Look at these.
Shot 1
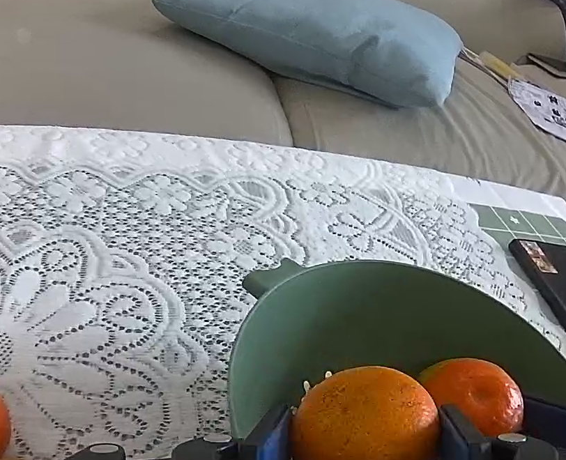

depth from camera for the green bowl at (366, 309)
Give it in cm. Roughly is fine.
29

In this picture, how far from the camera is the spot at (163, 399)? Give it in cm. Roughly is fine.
28

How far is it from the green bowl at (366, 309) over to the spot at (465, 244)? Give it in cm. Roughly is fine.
25

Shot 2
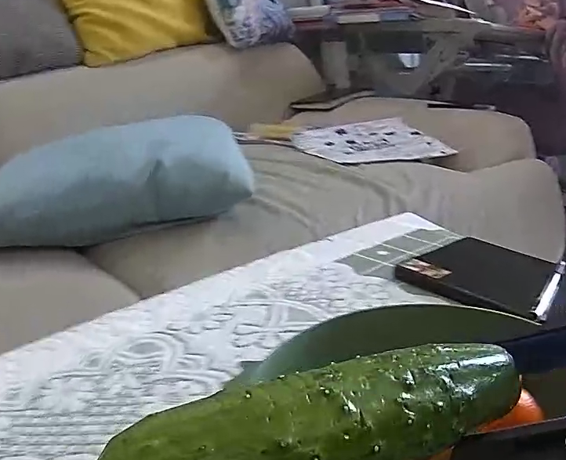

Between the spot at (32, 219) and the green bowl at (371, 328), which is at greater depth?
spot at (32, 219)

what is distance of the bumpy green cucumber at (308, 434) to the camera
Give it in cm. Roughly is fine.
14

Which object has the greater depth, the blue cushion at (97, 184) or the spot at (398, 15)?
spot at (398, 15)

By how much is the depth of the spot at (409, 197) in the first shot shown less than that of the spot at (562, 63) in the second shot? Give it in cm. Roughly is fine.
86

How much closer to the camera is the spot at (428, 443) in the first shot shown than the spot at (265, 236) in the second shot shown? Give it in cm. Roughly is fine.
65

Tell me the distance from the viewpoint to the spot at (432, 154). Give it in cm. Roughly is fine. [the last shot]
117

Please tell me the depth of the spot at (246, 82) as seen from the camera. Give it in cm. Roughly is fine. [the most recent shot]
155

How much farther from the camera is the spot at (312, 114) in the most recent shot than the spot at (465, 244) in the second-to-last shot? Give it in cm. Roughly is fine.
105

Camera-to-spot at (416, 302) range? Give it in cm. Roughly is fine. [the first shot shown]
29

